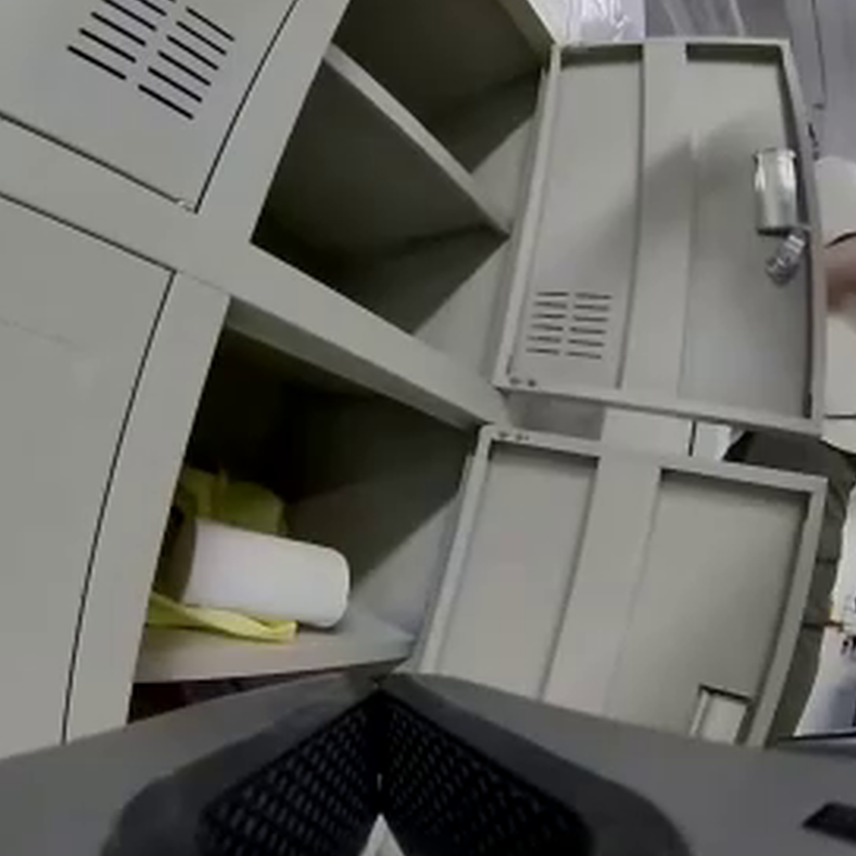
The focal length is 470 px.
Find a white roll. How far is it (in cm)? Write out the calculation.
Pixel: (225, 568)
Opposite edges: (253, 614), (269, 536)
Size in the image = √((269 − 253)² + (614 − 536)²) = 80 px
Real size ≈ 5.9 cm
Depth = focal length × real size / size in the image = 470 × 5.9 / 80 = 34.7 cm
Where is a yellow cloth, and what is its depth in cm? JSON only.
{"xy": [209, 495], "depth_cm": 45.9}
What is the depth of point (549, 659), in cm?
33.4
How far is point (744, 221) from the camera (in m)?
0.327
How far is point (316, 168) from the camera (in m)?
0.457
